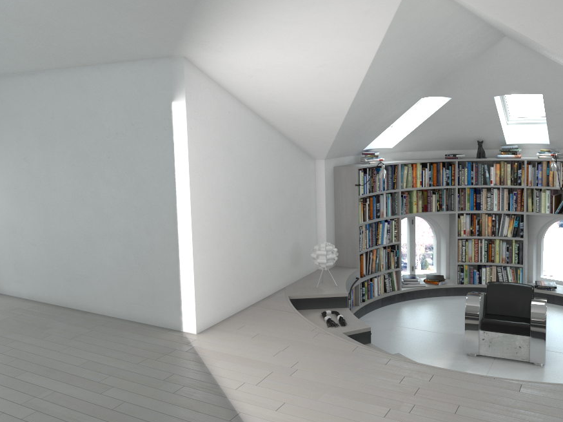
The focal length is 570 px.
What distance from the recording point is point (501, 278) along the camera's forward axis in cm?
854

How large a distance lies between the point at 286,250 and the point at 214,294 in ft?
4.78

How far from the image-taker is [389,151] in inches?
332

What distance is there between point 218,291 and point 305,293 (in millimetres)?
1297

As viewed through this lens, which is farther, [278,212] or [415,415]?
[278,212]

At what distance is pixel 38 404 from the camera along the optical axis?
13.8 feet

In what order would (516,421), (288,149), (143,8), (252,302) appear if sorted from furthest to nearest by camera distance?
(288,149) → (252,302) → (143,8) → (516,421)

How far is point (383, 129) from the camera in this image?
7555 mm

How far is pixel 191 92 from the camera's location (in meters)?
5.23

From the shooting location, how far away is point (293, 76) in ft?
16.8

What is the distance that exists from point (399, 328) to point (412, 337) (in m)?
0.33

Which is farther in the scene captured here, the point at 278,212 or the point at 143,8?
the point at 278,212

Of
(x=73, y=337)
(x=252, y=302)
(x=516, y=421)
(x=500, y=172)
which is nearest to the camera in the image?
(x=516, y=421)

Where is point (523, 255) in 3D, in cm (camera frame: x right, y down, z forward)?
(348, 64, 834)

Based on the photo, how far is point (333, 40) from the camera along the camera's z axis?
14.3ft

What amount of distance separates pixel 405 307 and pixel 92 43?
549 cm

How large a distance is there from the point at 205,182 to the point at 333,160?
264cm

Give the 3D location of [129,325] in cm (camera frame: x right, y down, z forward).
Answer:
(-153, 115, 581)

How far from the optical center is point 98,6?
4.46 meters

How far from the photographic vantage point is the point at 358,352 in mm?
4988

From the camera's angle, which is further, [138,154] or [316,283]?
[316,283]

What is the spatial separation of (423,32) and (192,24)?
6.15 feet

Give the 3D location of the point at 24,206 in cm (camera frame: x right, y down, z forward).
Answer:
(-297, -5, 655)
